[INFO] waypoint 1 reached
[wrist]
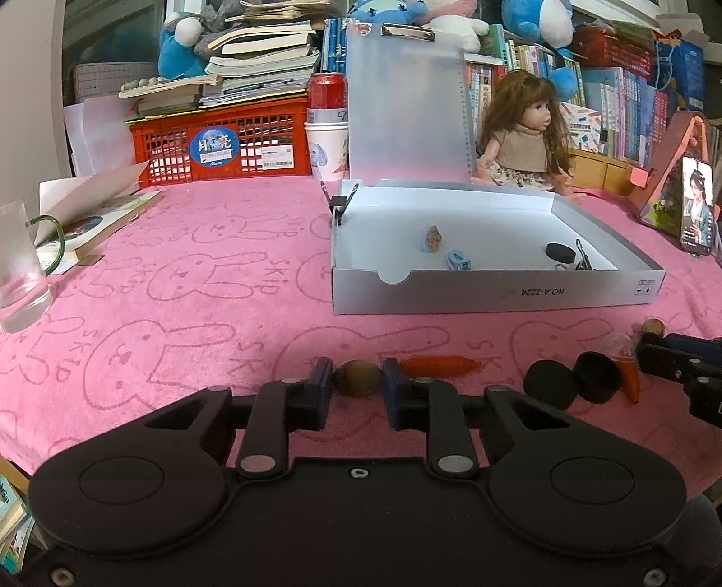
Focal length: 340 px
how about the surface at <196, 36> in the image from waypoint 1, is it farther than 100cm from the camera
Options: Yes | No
No

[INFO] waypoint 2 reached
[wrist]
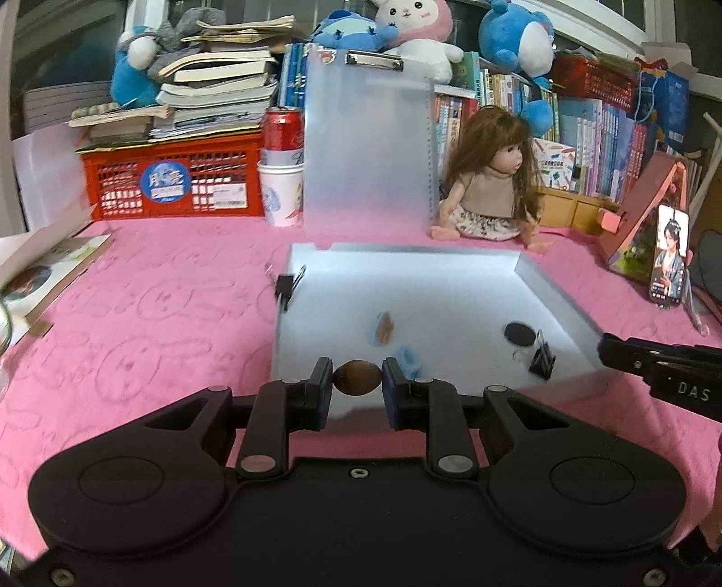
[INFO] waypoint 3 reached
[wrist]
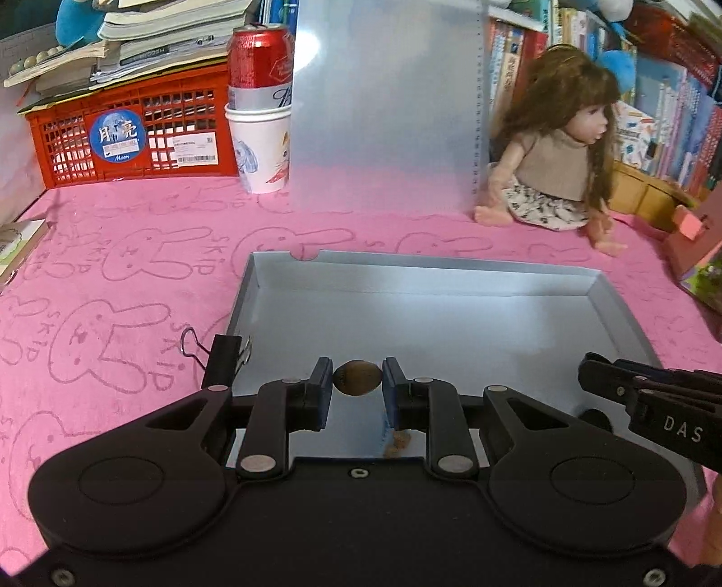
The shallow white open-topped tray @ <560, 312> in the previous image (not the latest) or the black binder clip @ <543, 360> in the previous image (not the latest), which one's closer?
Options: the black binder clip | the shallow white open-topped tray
the black binder clip

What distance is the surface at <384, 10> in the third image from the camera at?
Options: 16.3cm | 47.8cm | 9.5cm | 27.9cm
27.9cm

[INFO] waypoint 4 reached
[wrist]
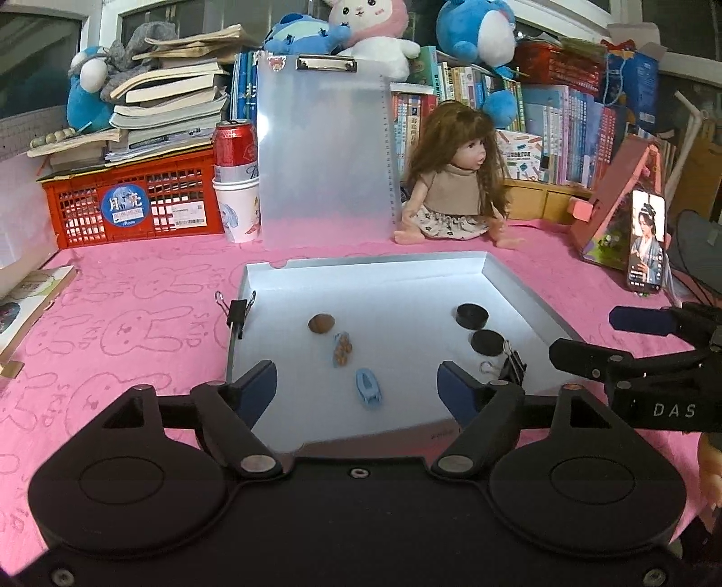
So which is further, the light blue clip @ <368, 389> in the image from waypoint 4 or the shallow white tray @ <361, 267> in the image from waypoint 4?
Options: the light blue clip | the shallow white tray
the shallow white tray

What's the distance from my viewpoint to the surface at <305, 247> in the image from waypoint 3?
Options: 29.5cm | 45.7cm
29.5cm

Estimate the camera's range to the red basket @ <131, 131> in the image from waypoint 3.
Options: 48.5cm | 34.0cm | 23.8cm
34.0cm

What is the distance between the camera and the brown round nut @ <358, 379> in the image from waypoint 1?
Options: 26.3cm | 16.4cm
16.4cm

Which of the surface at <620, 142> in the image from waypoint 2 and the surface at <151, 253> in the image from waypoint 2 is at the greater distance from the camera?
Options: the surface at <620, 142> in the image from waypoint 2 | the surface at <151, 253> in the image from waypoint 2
the surface at <620, 142> in the image from waypoint 2

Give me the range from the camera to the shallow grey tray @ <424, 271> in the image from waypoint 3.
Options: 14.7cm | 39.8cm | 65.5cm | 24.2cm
24.2cm

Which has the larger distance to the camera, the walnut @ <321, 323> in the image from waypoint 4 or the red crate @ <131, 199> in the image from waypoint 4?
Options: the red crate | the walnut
the red crate

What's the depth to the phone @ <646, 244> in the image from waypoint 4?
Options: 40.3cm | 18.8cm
40.3cm

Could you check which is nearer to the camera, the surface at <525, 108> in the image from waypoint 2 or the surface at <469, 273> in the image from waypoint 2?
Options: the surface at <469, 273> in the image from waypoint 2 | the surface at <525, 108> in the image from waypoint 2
the surface at <469, 273> in the image from waypoint 2

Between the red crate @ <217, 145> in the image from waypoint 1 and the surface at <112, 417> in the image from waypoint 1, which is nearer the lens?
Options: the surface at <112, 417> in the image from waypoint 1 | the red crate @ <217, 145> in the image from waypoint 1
the surface at <112, 417> in the image from waypoint 1

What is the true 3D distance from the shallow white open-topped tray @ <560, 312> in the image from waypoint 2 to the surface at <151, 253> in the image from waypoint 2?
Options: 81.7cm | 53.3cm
53.3cm

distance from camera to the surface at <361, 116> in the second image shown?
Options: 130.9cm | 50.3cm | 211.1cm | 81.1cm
50.3cm

